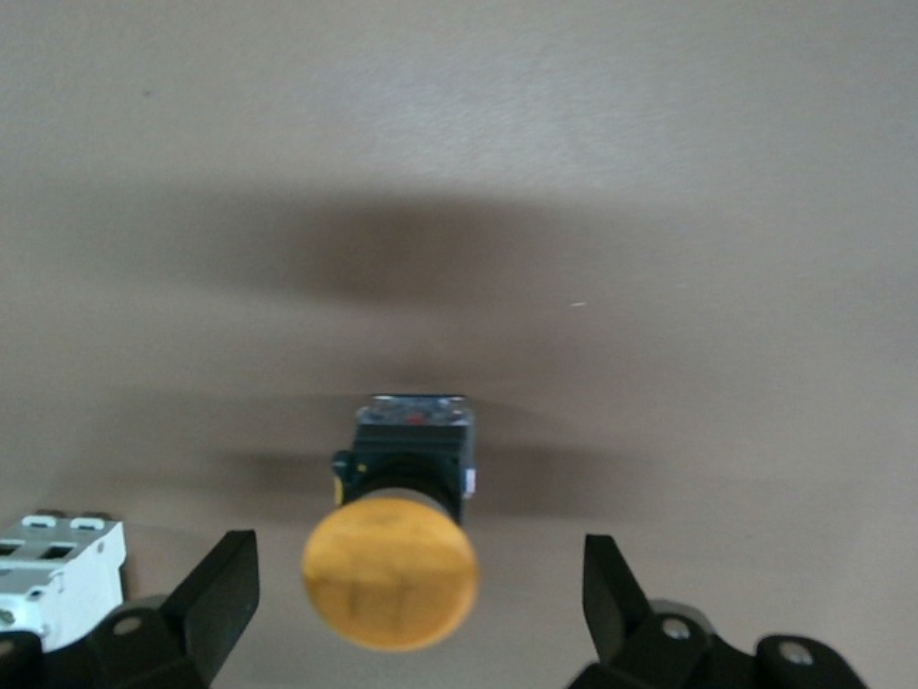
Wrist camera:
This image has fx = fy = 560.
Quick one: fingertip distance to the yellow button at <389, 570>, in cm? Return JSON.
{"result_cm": 4.8}
